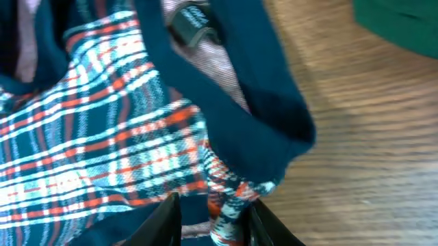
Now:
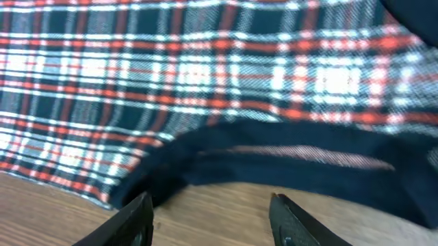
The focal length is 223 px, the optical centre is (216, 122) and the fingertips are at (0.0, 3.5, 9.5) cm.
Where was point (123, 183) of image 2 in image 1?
out of view
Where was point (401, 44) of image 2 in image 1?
[188, 115]
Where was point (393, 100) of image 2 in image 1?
[205, 165]
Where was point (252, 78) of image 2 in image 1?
[98, 178]
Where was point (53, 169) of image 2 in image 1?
out of view
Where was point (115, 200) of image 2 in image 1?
out of view
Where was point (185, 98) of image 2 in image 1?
[69, 204]
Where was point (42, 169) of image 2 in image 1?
out of view
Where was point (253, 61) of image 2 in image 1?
[94, 162]
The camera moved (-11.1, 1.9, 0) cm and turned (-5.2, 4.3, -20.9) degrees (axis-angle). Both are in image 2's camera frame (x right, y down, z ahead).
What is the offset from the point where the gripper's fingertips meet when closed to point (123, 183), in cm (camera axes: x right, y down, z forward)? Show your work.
Same point in image 1: out of view, so can't triangulate
Depth ≈ 14.2 cm
Right of the camera = (x − centre x) × depth ÷ focal length = (123 − 216) × 14.2 ÷ 223 = -5.9 cm
Down from the camera = (y − centre y) × depth ÷ focal length = (183 − 122) × 14.2 ÷ 223 = 3.9 cm
Offset = (right, down, depth) − fingertips = (-5.9, 3.9, 14.2) − (0.0, 3.5, 9.5) = (-5.9, 0.4, 4.7) cm
Would closing now pinch that exact spot? no
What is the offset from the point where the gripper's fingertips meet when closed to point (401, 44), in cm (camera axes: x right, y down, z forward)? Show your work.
Same point in image 1: (188, 115)
Lens distortion: small
Without the rotation = (188, 115) rotated by (5.2, -4.3, 20.9) degrees = (179, 82)
Disparity in x = 179 − 401 = -222 px
Pixels from centre = 179 − 216 = -37 px
Depth = (focal length × move right − pixels from centre × move ahead) ÷ disparity = (223 × (-11.1) − (-37) × 0) ÷ (-222) = (-2475.3 − 0) ÷ (-222) = -2475.3 ÷ (-222) = 11.2 cm
Right of the camera = (x − centre x) × depth ÷ focal length = (401 − 216) × 11.2 ÷ 223 = 9.3 cm
Down from the camera = (y − centre y) × depth ÷ focal length = (44 − 122) × 11.2 ÷ 223 = -3.9 cm
Offset = (right, down, depth) − fingertips = (9.3, -3.9, 11.2) − (0.0, 3.5, 9.5) = (9.3, -7.4, 1.7) cm
Would closing now pinch that exact spot? no
